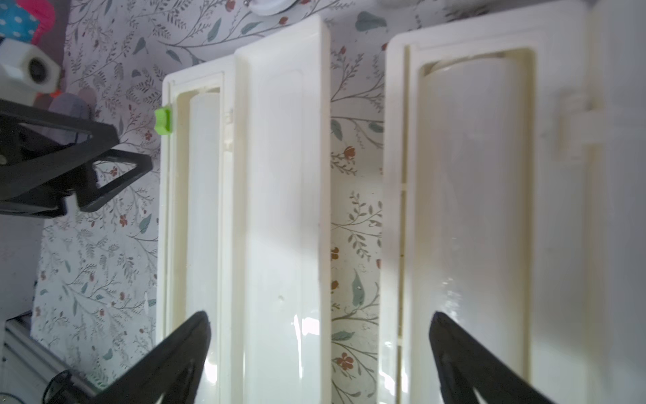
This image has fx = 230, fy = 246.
fingertips to the white plastic wrap roll at pixel <204, 209>, forward component along the approach axis only? Report lengths in cm. Roughly 10.8 centimeters.
In image terms, is the white plastic wrap roll at pixel <204, 209> left of the end effector? Yes.
